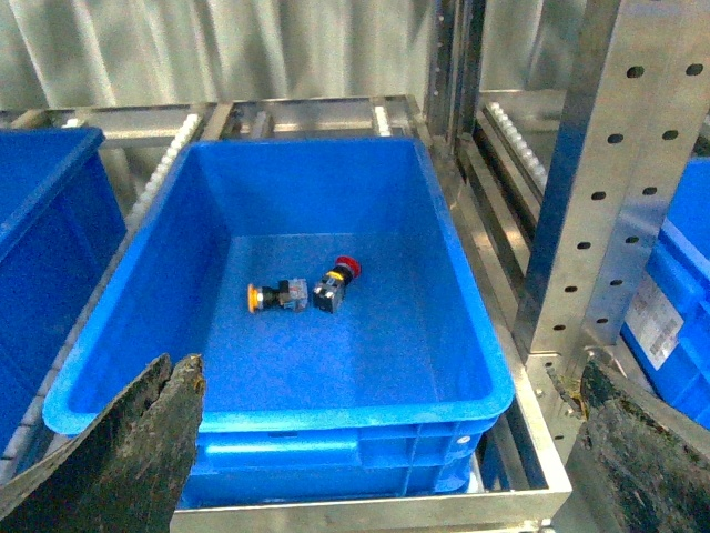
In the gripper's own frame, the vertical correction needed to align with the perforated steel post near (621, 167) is 1.3 in down.
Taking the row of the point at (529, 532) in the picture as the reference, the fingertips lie above it.
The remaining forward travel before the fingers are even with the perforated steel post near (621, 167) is 10.7 in.
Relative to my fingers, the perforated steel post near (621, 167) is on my right.
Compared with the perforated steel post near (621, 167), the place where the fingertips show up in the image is lower.
